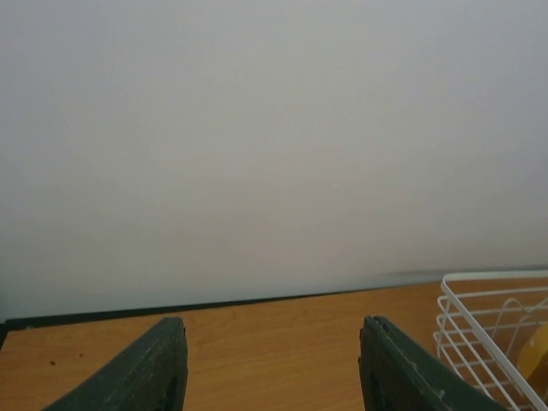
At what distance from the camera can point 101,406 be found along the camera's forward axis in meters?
0.05

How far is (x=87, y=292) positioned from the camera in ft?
1.65

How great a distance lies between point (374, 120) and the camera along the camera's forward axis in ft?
1.51

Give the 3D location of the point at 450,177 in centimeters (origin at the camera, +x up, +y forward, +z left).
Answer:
(4.0, 53.9, -25.6)

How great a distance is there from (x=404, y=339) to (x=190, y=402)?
403mm

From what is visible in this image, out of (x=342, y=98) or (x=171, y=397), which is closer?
(x=171, y=397)

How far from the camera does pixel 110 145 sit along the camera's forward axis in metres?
0.41

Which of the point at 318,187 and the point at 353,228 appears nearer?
the point at 318,187

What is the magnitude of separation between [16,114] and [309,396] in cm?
44.5

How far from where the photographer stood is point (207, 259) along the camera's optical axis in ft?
1.70

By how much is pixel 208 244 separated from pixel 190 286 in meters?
0.08

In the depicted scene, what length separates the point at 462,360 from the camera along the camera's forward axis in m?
0.50

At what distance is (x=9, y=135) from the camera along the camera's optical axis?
377 mm

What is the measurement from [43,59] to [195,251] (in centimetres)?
28.3

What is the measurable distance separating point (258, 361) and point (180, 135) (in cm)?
29.4

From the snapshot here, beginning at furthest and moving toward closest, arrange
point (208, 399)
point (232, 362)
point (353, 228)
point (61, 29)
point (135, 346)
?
point (353, 228) > point (232, 362) > point (208, 399) > point (61, 29) > point (135, 346)

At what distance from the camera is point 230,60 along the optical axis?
0.39 metres

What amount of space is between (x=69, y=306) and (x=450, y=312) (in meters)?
0.56

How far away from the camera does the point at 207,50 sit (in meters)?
0.38

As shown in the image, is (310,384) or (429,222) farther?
(429,222)

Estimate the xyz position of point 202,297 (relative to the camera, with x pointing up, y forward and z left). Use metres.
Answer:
(-0.139, 0.556, 0.108)

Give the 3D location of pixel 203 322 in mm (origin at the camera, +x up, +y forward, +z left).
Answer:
(-162, 512, 98)

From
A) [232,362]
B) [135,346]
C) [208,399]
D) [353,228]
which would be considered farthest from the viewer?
[353,228]
